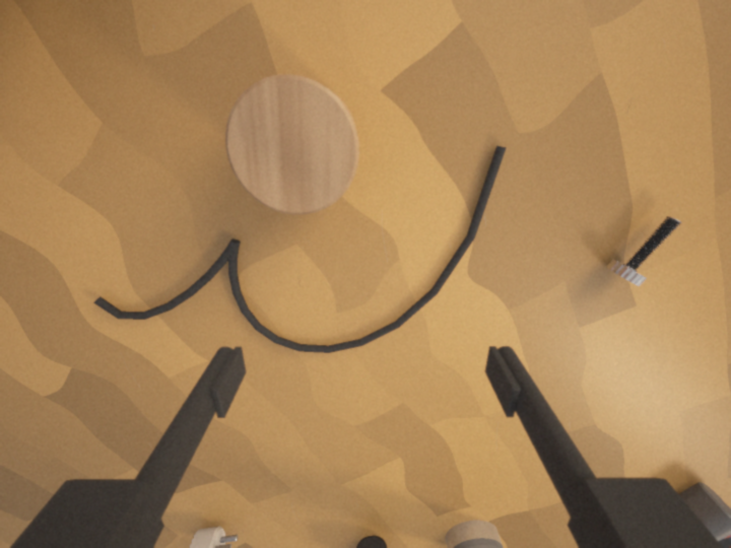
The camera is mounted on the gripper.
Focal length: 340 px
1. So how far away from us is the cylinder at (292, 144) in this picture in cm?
12.3 centimetres
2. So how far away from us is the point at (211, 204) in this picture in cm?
18.2 centimetres
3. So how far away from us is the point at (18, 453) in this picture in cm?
26.2 centimetres
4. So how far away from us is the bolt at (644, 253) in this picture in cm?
19.1 centimetres
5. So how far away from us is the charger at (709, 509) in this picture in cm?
29.1 centimetres
